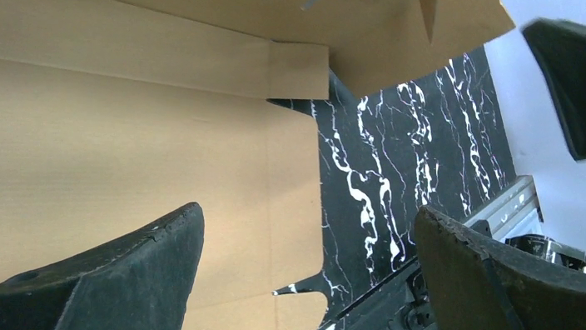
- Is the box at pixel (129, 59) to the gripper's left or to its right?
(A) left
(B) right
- (A) left
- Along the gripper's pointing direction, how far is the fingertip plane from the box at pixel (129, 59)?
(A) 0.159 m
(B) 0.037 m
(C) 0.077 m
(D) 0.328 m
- (A) 0.159 m
